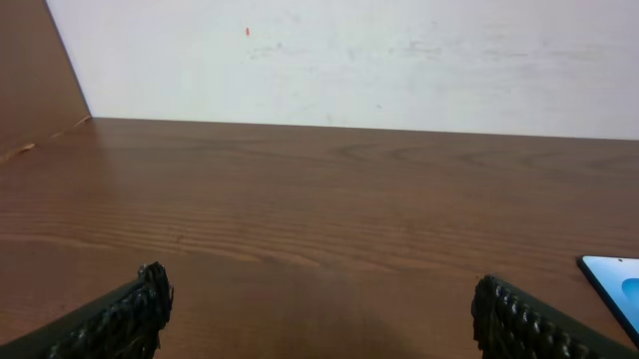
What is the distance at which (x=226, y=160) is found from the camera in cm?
51.4

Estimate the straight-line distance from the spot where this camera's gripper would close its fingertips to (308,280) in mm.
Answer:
222

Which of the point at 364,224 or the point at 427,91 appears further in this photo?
the point at 427,91

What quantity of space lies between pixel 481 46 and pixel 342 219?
0.384m

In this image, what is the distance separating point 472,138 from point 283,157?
0.347 metres

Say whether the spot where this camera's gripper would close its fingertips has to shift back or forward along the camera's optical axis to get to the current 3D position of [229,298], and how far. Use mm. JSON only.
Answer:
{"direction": "forward", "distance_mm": 194}

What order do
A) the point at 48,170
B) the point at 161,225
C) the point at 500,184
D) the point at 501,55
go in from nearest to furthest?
the point at 161,225 < the point at 500,184 < the point at 48,170 < the point at 501,55

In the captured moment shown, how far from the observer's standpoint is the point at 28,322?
0.883 ft

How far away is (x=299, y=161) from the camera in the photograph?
0.512 metres

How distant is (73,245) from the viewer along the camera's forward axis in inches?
13.67

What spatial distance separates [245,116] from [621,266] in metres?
0.582

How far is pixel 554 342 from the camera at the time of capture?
0.065m

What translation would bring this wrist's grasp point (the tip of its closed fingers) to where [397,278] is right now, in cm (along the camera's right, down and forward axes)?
(7.3, 6.1, 21.5)

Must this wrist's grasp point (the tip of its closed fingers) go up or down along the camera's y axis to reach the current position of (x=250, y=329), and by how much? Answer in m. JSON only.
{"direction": "down", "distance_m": 0.089}

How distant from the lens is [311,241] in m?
0.354

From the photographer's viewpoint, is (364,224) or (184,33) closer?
(364,224)

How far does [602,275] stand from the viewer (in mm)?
303

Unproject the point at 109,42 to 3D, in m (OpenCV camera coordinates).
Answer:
(-0.388, -0.251, 0.585)

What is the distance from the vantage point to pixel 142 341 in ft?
0.282

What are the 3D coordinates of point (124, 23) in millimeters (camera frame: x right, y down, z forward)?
(-349, -276, 566)

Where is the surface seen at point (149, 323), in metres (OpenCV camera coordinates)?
(-0.049, 0.041, 0.091)

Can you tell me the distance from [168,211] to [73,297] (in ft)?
0.436

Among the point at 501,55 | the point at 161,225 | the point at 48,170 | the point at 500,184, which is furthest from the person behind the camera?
the point at 501,55

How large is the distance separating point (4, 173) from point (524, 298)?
0.658 m

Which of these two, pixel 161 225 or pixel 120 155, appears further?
pixel 120 155

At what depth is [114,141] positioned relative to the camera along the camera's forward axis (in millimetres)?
573

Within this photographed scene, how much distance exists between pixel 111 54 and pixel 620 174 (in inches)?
34.53
